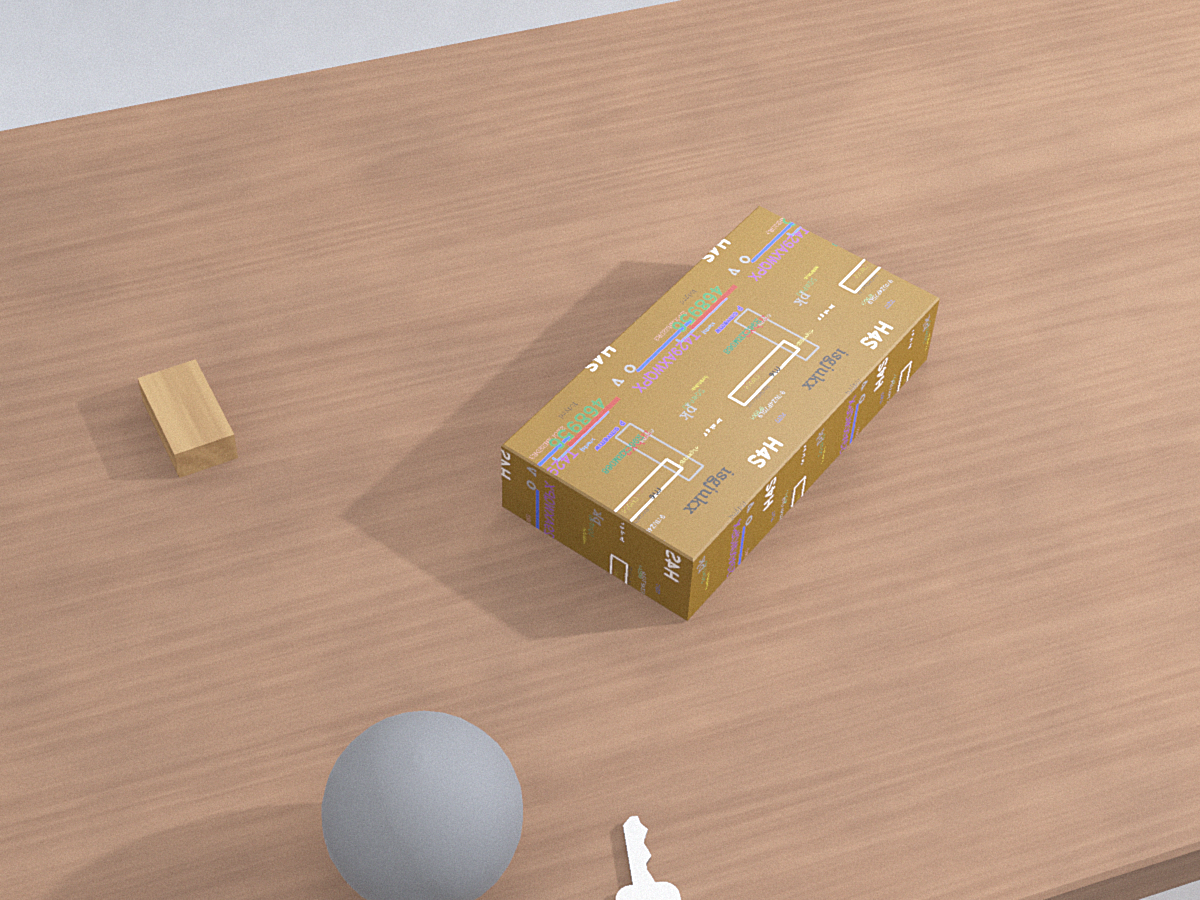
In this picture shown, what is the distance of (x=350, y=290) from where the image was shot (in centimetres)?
87.0

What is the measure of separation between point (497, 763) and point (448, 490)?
0.17 metres

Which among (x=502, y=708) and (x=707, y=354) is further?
(x=707, y=354)

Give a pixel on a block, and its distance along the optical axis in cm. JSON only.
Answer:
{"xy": [188, 418], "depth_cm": 79.9}

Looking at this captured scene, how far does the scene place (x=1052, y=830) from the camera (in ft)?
2.30

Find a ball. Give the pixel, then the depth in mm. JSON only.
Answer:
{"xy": [422, 810], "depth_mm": 629}

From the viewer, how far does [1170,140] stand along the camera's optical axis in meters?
0.95

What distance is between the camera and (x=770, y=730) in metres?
0.73

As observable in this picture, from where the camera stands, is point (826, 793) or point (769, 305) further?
point (769, 305)

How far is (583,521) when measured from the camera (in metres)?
0.76

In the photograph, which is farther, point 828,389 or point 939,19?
point 939,19

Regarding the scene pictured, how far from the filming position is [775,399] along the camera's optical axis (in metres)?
0.78

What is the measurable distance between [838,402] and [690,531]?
0.293 feet

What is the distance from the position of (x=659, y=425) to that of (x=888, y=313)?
0.11 m

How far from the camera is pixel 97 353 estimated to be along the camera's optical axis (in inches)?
33.11

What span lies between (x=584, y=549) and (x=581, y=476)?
3.4 centimetres

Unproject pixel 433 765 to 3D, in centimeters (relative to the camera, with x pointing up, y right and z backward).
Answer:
(-10.1, -5.3, -63.6)

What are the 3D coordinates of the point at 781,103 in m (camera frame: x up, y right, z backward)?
(0.167, 0.088, -0.962)

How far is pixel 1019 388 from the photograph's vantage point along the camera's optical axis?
842mm
